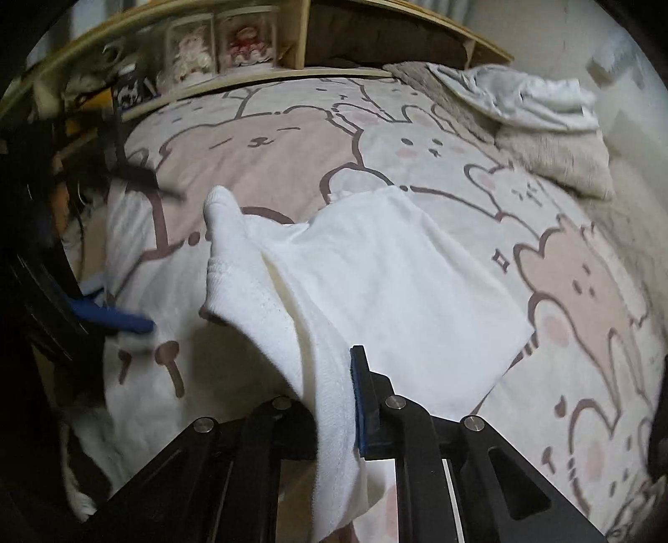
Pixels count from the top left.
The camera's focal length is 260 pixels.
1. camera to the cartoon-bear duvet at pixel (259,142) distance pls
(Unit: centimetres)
36.1
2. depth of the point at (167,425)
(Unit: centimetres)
15.2
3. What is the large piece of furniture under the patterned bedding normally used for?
sleeping on
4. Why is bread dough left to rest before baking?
so it can rise
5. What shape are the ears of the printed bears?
rounded
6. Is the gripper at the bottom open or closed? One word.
closed
